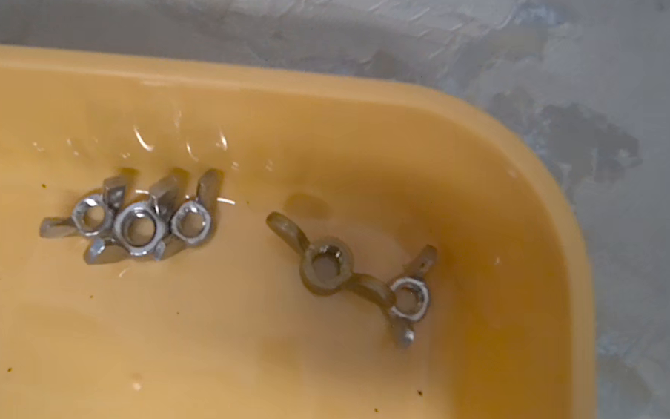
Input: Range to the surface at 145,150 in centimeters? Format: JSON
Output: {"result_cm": 16.8}
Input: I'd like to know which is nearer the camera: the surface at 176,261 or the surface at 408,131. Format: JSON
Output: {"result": "surface at 408,131"}
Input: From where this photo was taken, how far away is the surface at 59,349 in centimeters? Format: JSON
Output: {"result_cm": 16.9}
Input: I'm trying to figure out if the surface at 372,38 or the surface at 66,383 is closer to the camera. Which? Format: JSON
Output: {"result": "surface at 66,383"}
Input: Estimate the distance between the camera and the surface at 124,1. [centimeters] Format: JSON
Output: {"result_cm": 20.7}
